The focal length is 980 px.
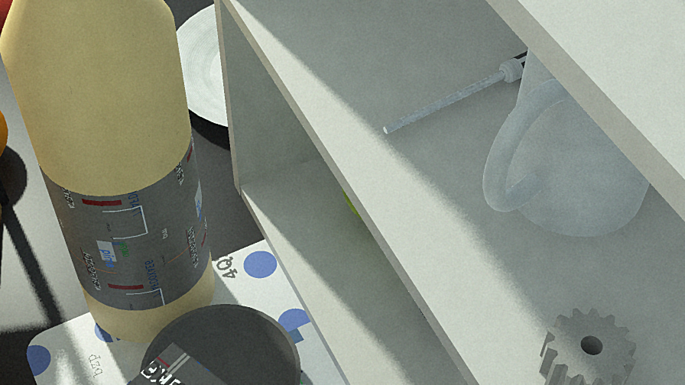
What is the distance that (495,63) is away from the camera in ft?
1.754

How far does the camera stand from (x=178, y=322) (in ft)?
2.075

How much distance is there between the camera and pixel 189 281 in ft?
2.039

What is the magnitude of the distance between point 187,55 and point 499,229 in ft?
1.381

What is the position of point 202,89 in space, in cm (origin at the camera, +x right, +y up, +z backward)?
(-11.2, 8.3, -78.7)

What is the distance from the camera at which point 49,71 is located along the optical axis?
0.466m

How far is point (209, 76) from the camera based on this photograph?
31.63 inches

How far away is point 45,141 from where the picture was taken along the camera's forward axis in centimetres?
50.5

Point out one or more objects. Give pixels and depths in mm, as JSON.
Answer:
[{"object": "gear", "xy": [586, 351], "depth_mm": 412}]

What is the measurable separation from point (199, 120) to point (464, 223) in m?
0.365

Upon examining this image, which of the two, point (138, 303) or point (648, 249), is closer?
point (648, 249)

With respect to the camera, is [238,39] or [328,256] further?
[328,256]

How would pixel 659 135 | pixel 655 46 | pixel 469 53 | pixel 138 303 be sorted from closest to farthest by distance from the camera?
pixel 659 135 < pixel 655 46 < pixel 469 53 < pixel 138 303

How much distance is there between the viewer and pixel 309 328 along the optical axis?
2.158ft

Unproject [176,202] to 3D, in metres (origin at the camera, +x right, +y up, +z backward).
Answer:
(-0.095, -0.005, -0.561)

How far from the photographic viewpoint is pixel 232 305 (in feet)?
2.102

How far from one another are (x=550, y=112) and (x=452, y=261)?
0.084 m

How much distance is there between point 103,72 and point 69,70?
0.016 m
